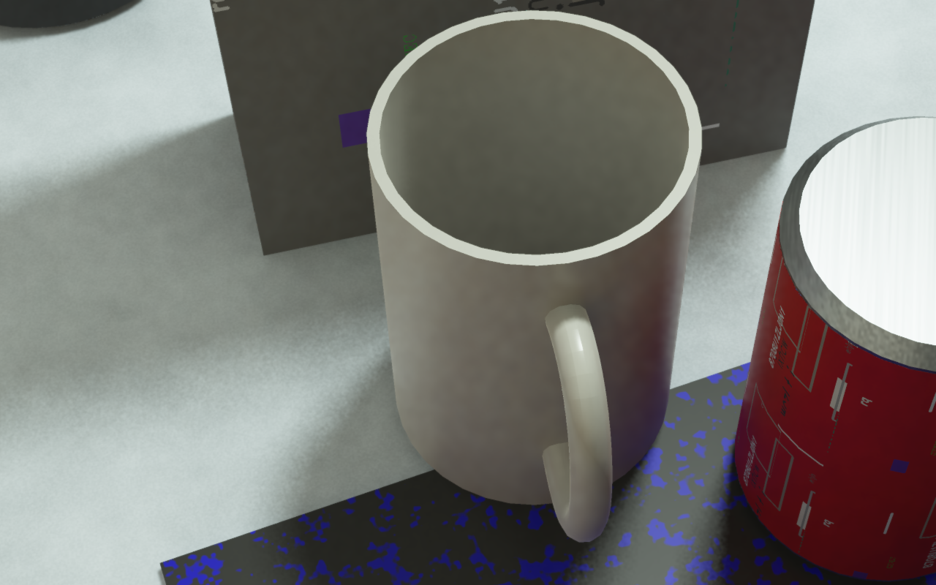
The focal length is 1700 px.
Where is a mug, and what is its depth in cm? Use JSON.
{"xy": [536, 181], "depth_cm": 47.8}
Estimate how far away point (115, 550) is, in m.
0.471
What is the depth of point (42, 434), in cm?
49.4
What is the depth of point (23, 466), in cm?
48.8
